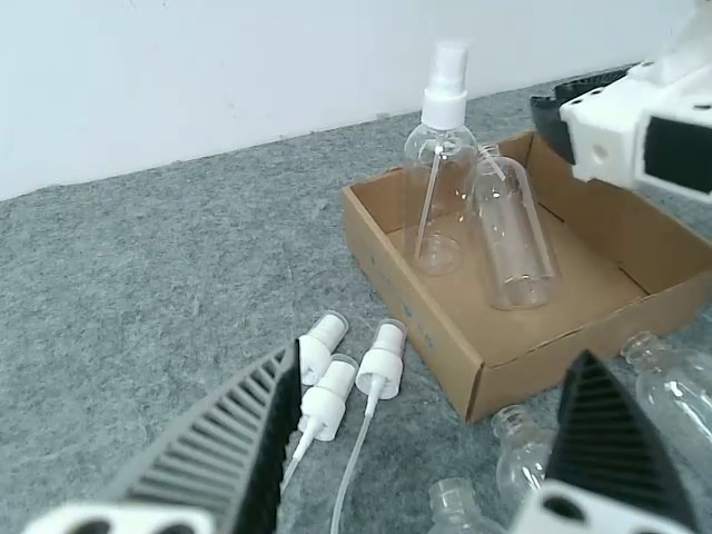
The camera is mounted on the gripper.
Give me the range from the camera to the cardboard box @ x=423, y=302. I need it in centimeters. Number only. 27.7
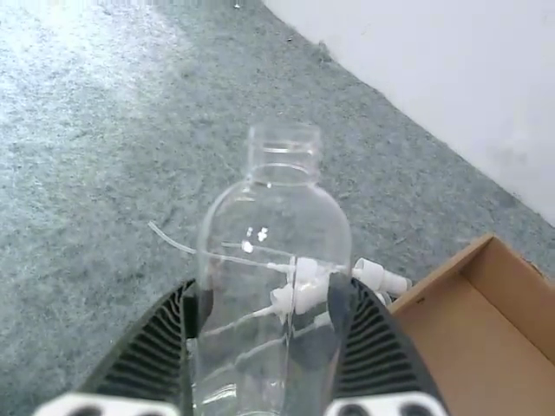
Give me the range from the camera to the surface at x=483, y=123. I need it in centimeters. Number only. 44.7
